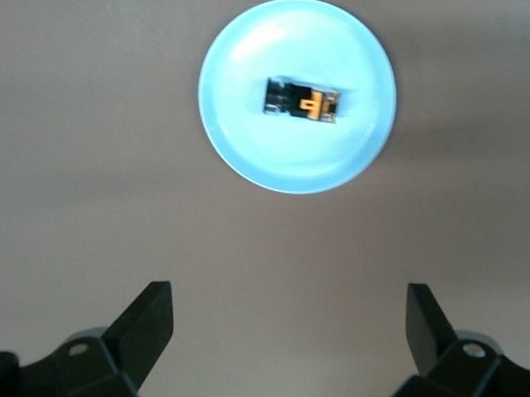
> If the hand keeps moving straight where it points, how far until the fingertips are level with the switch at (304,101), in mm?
200mm
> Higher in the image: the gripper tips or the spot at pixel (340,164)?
the spot at pixel (340,164)
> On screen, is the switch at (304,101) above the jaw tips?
yes
